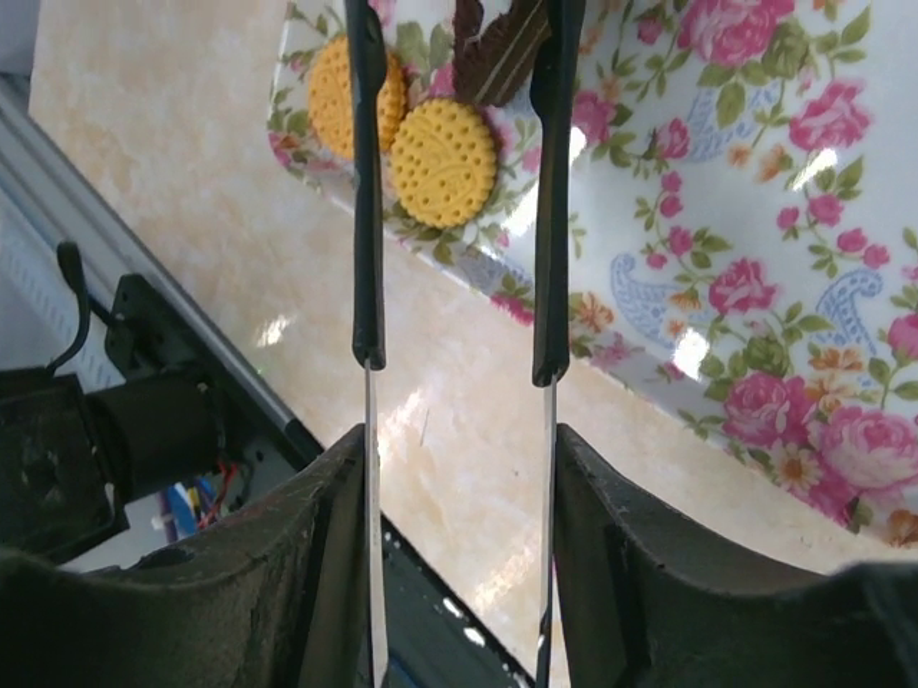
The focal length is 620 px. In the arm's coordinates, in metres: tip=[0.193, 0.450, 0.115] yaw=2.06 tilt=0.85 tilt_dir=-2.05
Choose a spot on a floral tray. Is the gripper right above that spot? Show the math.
Floral tray: at (828, 197)
Going straight down, the gripper lands at: (593, 369)
Offset right in the image ≈ 0.065 m
Offset up in the image ≈ 0.058 m
Image right, in the arm's axes = (cos(yaw), sin(yaw)) = (cos(2.06), sin(2.06)) = (-0.470, 0.883)
Image up, in the arm's axes = (-sin(yaw), cos(yaw)) = (-0.883, -0.470)
Move = offset right × image right + offset up × image up = 0.065 × (-0.470, 0.883) + 0.058 × (-0.883, -0.470) = (-0.082, 0.030) m
Goal = tip + move = (0.193, 0.450) + (-0.082, 0.030) = (0.111, 0.480) m
Length of the move = √((-0.082)² + 0.030²) = 0.087 m
Lined up (within 0.02 m)? 0.087 ≥ 0.02, so no
